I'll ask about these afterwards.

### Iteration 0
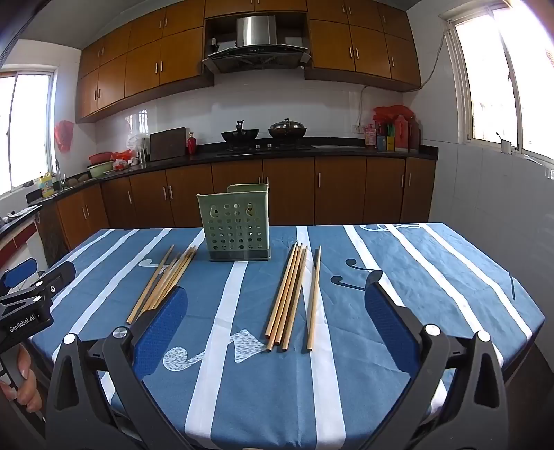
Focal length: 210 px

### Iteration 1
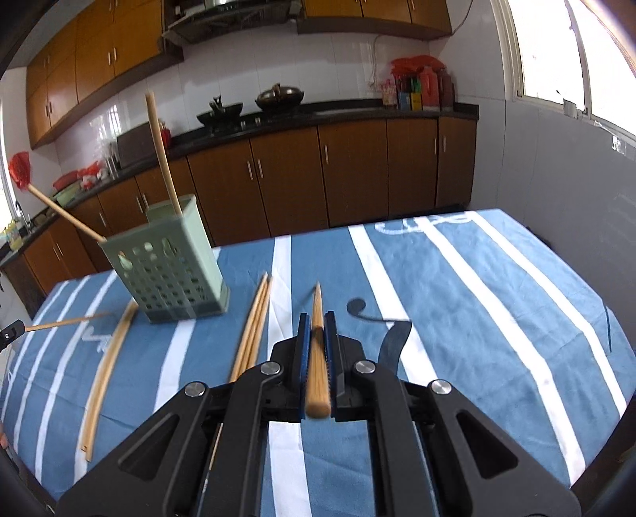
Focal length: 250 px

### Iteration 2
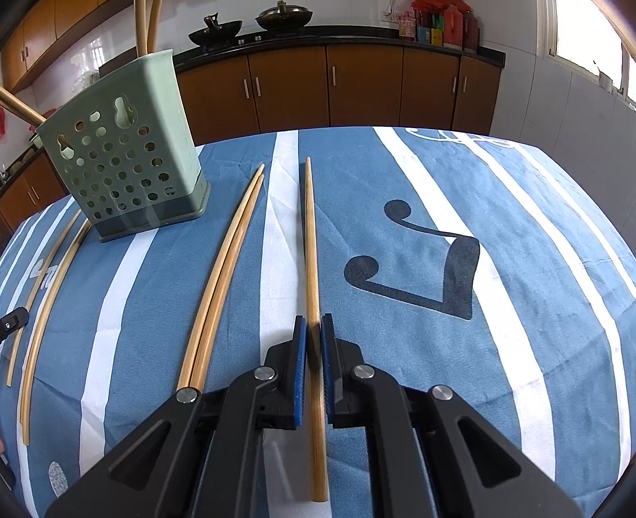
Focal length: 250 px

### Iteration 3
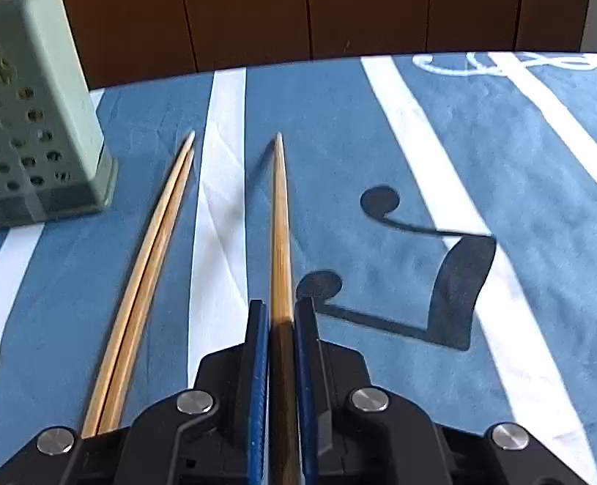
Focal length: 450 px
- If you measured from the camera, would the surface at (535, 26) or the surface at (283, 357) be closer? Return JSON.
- {"estimate": "surface at (283, 357)"}
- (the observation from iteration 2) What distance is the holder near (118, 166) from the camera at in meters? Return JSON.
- {"estimate_m": 0.15}
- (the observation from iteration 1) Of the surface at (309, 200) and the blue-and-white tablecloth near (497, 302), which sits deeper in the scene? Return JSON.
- {"estimate": "surface at (309, 200)"}
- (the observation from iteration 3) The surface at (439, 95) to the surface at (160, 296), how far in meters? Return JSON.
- {"estimate_m": 0.26}
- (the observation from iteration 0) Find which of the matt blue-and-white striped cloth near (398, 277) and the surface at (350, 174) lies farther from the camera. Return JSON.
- {"estimate": "surface at (350, 174)"}
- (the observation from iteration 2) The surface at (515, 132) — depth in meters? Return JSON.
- {"estimate_m": 1.10}
